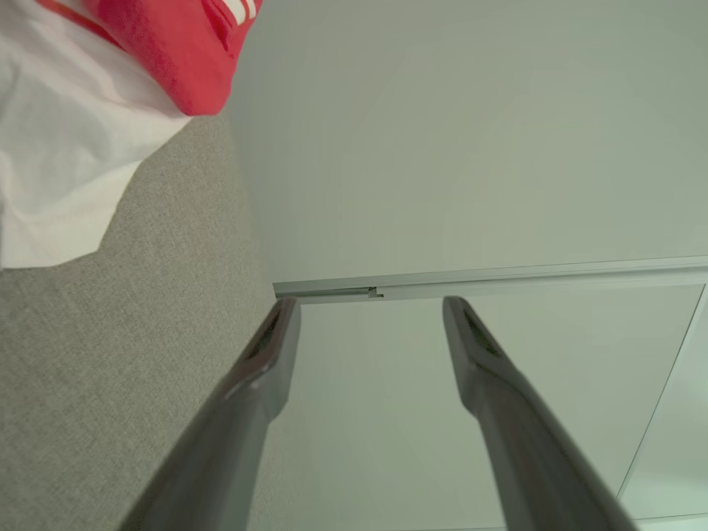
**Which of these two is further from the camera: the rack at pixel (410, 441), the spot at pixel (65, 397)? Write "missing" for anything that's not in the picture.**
missing

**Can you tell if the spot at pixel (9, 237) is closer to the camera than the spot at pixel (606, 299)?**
Yes.

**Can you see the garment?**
Yes.

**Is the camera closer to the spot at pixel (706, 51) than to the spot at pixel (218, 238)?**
No.

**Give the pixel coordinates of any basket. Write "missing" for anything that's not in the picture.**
missing

